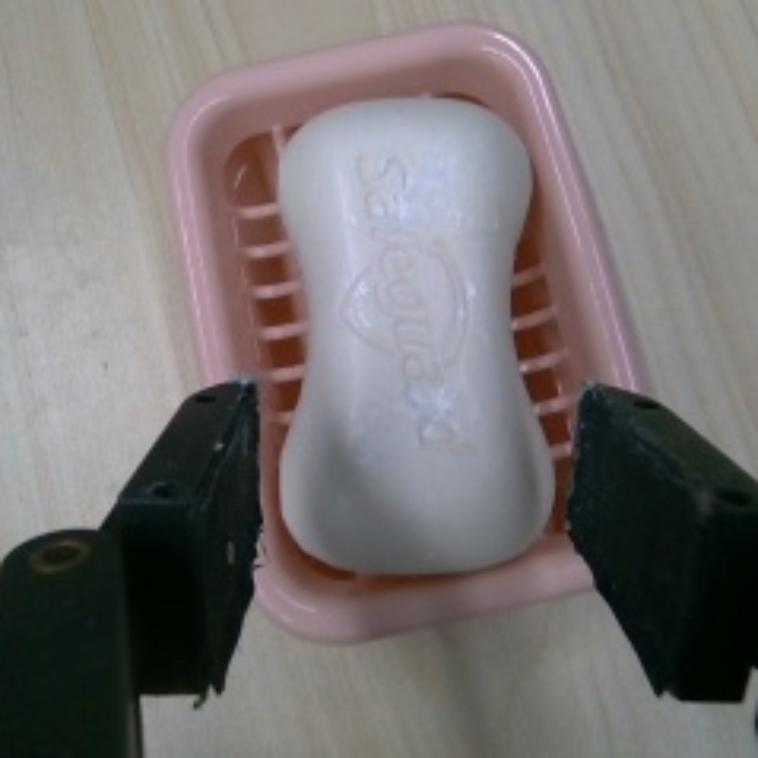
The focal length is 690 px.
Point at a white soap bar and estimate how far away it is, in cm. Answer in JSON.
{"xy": [417, 480], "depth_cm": 11.8}
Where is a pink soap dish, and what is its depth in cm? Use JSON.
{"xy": [458, 58], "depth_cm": 14.8}
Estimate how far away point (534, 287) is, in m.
0.15
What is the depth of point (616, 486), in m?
0.09
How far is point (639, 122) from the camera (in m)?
0.18
